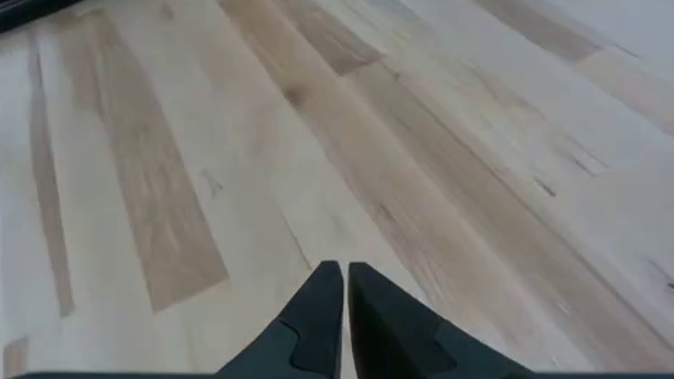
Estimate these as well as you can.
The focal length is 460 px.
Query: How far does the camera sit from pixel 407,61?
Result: About 349 millimeters.
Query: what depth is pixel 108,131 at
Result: Roughly 344 millimeters from the viewpoint.
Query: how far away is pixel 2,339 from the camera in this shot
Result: Roughly 245 millimeters.
